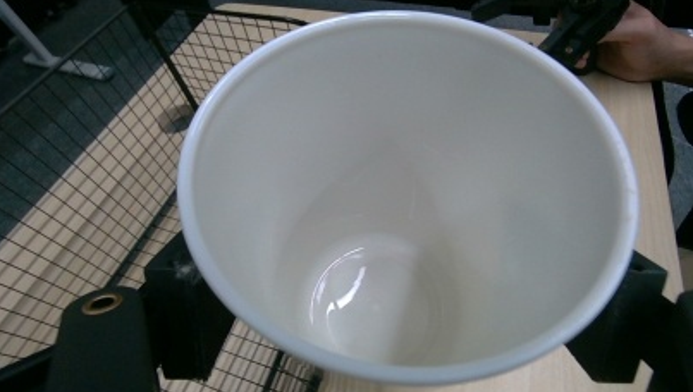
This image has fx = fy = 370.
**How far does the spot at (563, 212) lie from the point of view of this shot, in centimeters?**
Its depth is about 6.0 centimeters.

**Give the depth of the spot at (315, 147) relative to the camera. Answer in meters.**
Estimated at 0.083 meters.

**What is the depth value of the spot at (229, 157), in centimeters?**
I'd say 6.2 centimeters.

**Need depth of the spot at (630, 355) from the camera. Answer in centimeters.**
Roughly 6.8 centimeters.

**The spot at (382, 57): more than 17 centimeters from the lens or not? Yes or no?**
No.

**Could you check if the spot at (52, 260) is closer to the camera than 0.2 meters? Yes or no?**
No.

